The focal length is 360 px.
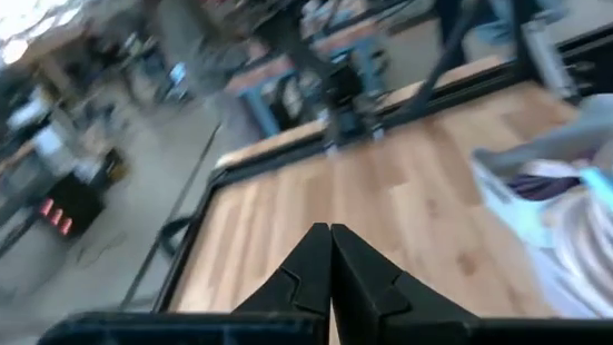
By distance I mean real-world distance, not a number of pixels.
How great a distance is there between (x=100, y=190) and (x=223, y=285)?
4131 mm

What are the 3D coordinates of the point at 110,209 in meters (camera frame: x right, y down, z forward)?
(-2.019, 0.384, 3.634)

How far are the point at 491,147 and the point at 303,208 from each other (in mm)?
348

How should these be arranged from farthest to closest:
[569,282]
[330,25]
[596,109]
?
[330,25] > [596,109] > [569,282]

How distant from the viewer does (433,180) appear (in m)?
0.608

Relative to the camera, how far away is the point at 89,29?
15.003ft

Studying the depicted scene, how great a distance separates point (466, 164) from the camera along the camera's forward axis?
0.609 metres

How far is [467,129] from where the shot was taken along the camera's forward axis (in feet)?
2.265

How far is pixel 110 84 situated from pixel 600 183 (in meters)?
5.491

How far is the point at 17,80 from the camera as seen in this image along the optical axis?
3709 millimetres

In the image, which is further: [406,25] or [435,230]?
[406,25]

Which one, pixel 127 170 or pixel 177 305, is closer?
pixel 177 305

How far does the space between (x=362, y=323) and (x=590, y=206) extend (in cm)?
35.3

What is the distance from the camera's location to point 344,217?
2.047ft

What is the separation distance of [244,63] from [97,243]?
7.308ft

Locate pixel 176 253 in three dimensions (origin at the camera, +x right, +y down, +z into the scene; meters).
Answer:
(-0.263, 0.163, 0.716)

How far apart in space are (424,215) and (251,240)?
0.315 m

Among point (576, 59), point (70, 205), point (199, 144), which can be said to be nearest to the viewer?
point (576, 59)

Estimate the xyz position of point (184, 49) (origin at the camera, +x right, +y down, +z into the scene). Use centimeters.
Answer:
(-61.6, -61.6, 180.9)

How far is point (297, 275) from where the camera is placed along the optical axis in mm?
71

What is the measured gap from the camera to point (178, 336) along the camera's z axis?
33 mm

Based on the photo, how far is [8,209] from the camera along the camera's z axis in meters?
3.009

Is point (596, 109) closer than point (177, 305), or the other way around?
point (596, 109)
